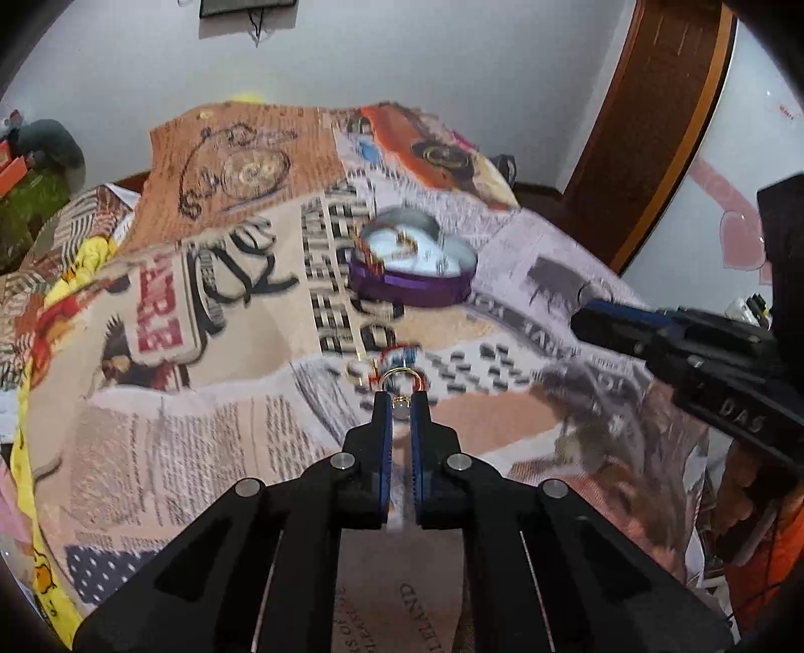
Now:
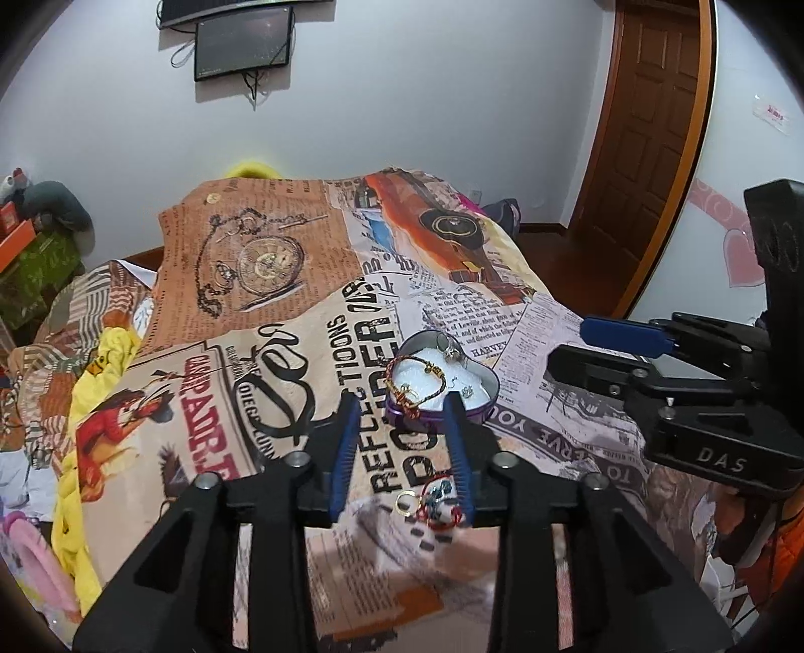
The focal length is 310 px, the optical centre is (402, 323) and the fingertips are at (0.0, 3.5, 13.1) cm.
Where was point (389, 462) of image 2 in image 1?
[345, 325]
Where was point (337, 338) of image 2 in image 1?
[309, 216]
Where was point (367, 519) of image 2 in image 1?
[308, 381]
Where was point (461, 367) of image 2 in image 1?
[437, 246]
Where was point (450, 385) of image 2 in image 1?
[423, 256]
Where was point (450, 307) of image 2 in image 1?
[432, 202]
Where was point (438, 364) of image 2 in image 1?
[412, 235]
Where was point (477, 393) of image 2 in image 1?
[452, 267]
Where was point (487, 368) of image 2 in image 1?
[465, 248]
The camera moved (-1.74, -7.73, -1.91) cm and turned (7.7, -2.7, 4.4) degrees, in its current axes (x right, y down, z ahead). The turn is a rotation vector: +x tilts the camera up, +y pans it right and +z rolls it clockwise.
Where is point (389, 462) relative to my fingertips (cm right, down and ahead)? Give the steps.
In image 1: (345, 325)
Lens distortion: too large to triangulate
Estimated depth ≈ 22.3 cm
Right of the camera ≈ -1.0 cm
Down from the camera ≈ 10.8 cm
From the fingertips = (right, down, depth) − fingertips = (-1.0, 10.8, 22.3) − (0.0, 3.5, 13.1) = (-1.0, 7.3, 9.2) cm
Between the fingers? no
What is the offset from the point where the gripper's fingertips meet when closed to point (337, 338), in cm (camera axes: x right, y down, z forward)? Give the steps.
In image 1: (309, 216)
Lens distortion: too large to triangulate
Estimated depth ≈ 32.0 cm
Right of the camera = (x − centre x) × depth / focal length = (337 − 402) × 32.0 / 310 = -6.7 cm
Down from the camera = (y − centre y) × depth / focal length = (338 − 323) × 32.0 / 310 = 1.5 cm
From the fingertips = (right, down, depth) − fingertips = (-6.7, 1.5, 32.0) − (0.0, 3.5, 13.1) = (-6.7, -2.0, 18.9) cm
Between the fingers? no
